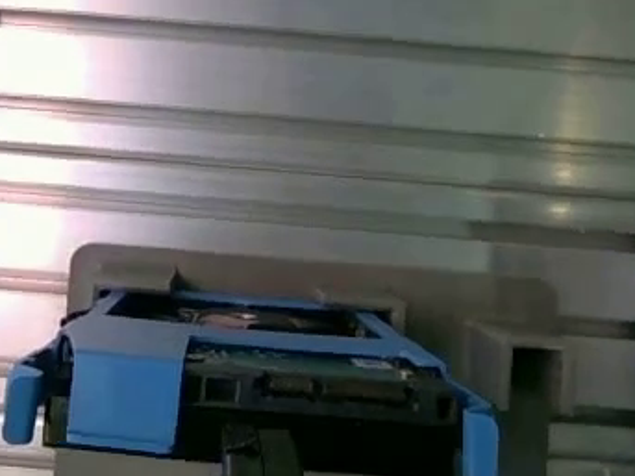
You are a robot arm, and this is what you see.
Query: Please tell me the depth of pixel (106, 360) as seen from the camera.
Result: 0.172 meters.
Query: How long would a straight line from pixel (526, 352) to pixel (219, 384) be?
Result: 0.187 meters.
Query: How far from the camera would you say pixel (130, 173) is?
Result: 0.324 meters.
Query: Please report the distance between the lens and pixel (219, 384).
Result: 0.179 meters.
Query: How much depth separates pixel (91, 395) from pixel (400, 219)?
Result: 0.171 meters.
